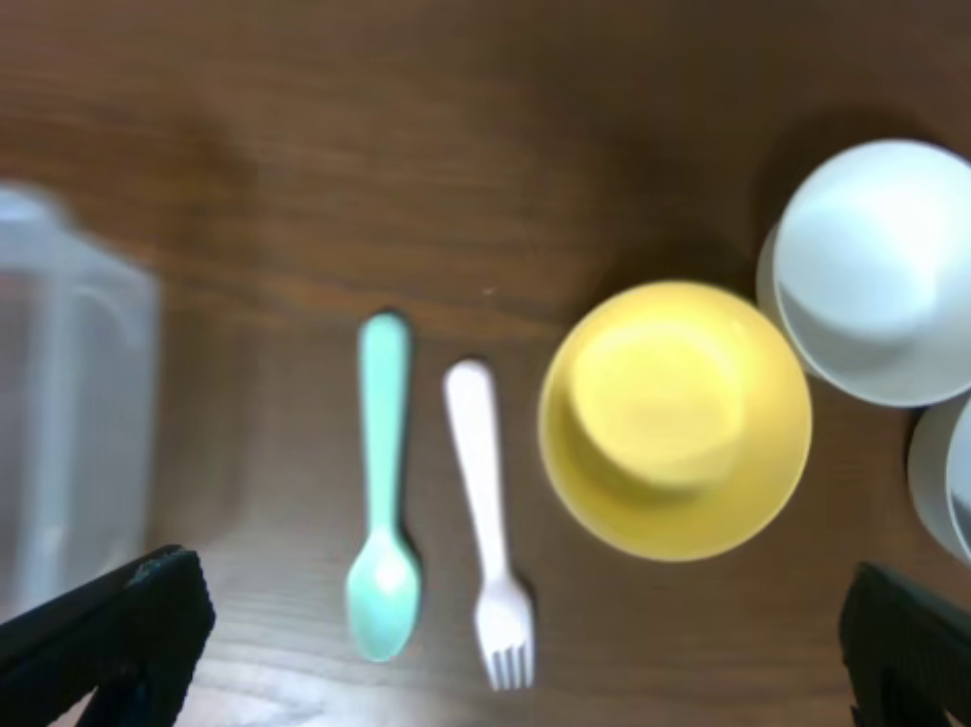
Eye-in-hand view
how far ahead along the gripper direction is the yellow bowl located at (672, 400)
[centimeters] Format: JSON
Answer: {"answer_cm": 22.3}
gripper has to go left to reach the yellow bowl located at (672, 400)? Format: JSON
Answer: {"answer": false}
